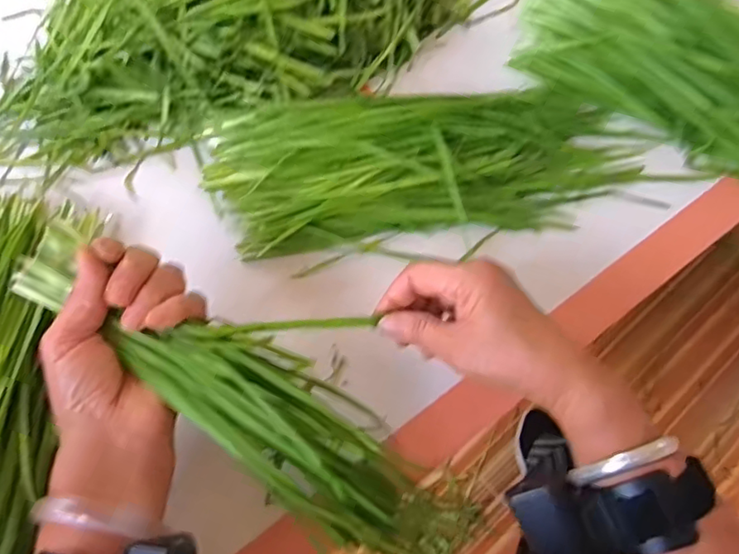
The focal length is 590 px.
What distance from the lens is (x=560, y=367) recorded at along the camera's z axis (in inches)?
12.46

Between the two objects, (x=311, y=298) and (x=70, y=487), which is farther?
(x=311, y=298)

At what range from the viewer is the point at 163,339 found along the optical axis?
1.102ft

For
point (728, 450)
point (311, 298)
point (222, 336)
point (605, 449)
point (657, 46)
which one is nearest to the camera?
point (605, 449)

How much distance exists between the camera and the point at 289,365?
14.86 inches

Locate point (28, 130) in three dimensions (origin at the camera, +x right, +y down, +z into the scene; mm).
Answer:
(-296, -128, 511)

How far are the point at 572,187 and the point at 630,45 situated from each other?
14.0 centimetres

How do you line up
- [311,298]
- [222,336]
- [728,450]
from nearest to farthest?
[222,336], [311,298], [728,450]

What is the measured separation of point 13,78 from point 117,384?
0.383 metres

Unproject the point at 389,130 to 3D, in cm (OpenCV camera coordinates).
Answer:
(1.6, -11.6, 46.5)

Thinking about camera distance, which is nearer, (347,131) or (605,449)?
(605,449)

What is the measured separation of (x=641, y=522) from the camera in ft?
0.969

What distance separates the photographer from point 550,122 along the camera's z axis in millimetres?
503

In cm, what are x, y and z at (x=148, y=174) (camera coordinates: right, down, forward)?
(-18.5, -8.6, 49.4)

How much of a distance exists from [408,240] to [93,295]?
0.228 meters

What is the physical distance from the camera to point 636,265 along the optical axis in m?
0.453

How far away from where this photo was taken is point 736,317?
1.229 m

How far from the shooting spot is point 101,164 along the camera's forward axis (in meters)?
0.498

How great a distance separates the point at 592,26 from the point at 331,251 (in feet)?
1.007

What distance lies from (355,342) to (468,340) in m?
0.109

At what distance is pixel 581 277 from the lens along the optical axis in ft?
1.471

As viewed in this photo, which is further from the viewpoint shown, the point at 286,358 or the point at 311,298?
the point at 311,298

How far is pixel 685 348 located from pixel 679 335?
3.0 centimetres
